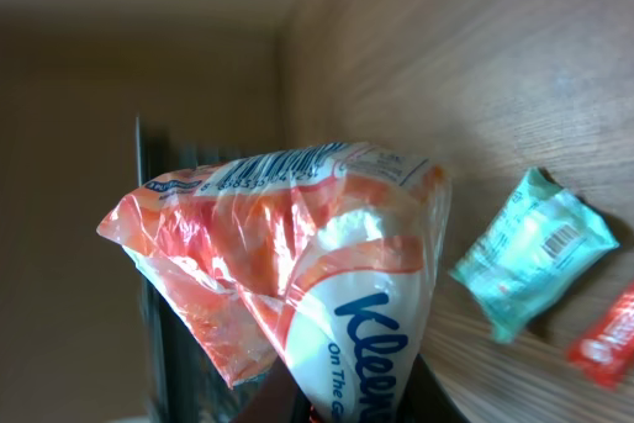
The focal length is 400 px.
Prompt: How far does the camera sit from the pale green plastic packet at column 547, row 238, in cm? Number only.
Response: 27.5

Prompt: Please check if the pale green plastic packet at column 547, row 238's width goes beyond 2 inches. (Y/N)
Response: Y

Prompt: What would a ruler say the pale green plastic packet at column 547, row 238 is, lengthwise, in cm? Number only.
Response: 10.9

